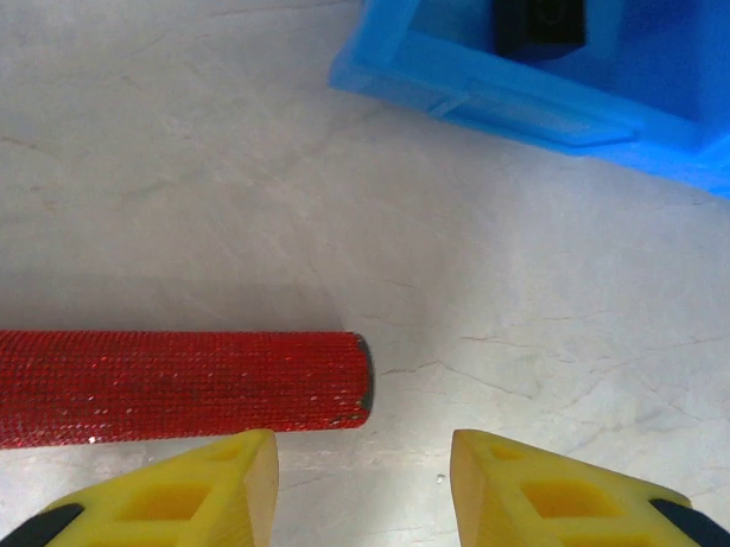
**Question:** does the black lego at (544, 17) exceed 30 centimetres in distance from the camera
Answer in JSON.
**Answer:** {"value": false}

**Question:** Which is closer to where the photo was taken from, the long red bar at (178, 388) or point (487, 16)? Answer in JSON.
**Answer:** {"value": "long red bar at (178, 388)"}

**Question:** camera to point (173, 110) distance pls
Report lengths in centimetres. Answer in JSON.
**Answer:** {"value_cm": 17.6}

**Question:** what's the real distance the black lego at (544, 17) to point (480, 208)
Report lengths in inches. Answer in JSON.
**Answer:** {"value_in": 3.2}

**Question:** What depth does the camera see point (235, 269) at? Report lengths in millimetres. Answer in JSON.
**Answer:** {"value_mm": 190}

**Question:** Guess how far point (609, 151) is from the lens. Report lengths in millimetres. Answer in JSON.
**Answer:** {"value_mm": 190}

